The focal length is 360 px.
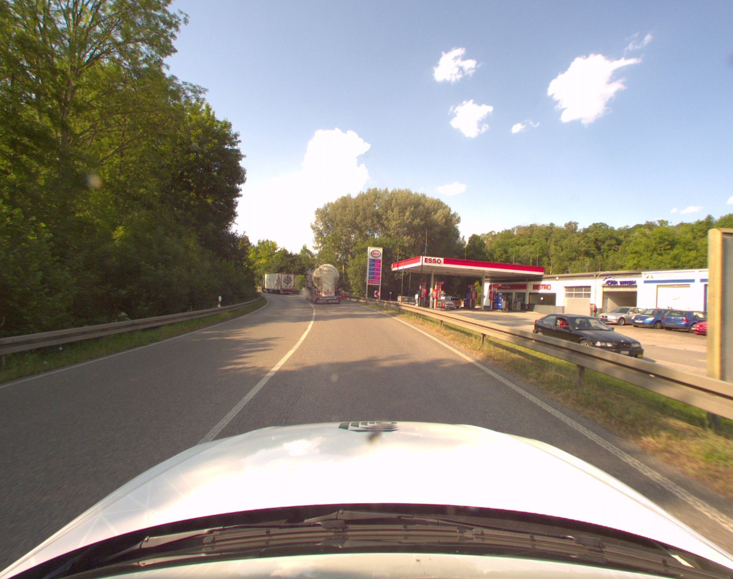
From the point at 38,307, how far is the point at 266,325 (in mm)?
7733

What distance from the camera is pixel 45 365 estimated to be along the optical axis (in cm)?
704

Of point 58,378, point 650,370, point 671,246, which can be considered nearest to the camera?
point 650,370

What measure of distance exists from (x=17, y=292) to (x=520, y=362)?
10.9 metres

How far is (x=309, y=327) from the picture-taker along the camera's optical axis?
14.3 m

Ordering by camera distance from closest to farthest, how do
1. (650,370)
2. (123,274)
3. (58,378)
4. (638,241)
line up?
(650,370) < (58,378) < (123,274) < (638,241)

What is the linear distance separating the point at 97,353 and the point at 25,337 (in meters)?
1.57

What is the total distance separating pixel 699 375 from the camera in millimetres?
3428

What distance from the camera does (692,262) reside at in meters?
64.6

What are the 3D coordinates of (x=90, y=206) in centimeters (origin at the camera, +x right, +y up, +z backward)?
(-1502, 446, -1913)

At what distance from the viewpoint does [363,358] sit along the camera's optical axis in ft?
25.5

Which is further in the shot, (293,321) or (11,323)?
(293,321)

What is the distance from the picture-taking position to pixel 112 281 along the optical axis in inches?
578

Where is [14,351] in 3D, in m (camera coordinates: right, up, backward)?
(-6.75, -1.16, -6.74)

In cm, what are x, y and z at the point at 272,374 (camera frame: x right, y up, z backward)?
(-171, -152, -646)

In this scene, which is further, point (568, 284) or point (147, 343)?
point (568, 284)

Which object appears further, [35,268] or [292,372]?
[35,268]

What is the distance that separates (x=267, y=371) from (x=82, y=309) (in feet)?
33.0

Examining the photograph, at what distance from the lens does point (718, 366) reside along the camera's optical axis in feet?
13.9

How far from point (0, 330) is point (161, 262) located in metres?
8.46

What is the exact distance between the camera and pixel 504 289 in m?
48.6

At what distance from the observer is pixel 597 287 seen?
113 ft

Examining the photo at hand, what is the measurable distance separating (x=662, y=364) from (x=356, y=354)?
558 cm
